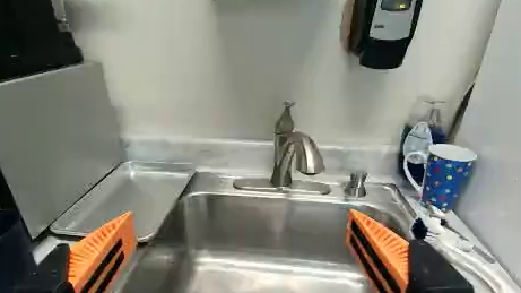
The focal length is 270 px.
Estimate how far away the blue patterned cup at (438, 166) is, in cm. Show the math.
Real size ~ 13.8 cm
Edge pixels: (426, 206), (445, 143)
Size in pixels = sqrt((445 - 426)**2 + (206 - 143)**2) = 66 px
Distance from the camera = focal length * real size / size in pixels = 270 * 13.8 / 66 = 56.5 cm
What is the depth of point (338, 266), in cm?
63.4
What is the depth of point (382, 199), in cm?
61.4
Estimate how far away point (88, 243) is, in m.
0.141
